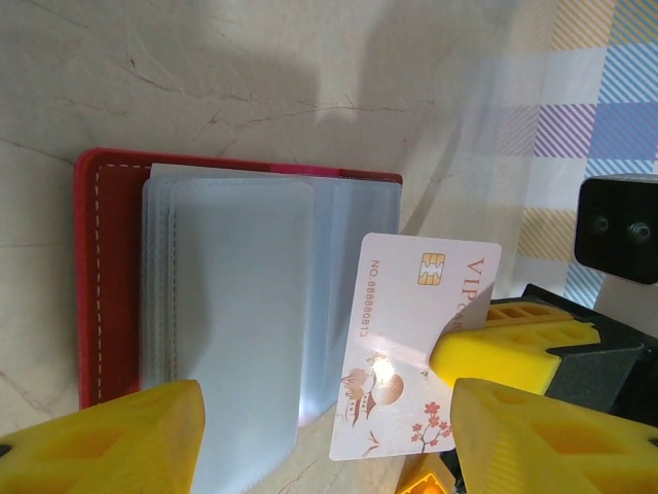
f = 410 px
The distance from the camera to the white card @ (412, 329) is 5.6 inches.
The spot at pixel (116, 210) and the spot at pixel (600, 215) differ in depth, and the closer of them is the spot at pixel (116, 210).
Measured from the camera, the open card holder @ (108, 278) is 3.3 inches away.
The depth at the spot at pixel (353, 147) is 6.8 inches.
Looking at the spot at pixel (206, 386) and the spot at pixel (343, 415), what sits nearer the lens is the spot at pixel (206, 386).
Along the camera's viewing axis, the spot at pixel (187, 244) is 3.7 inches out.
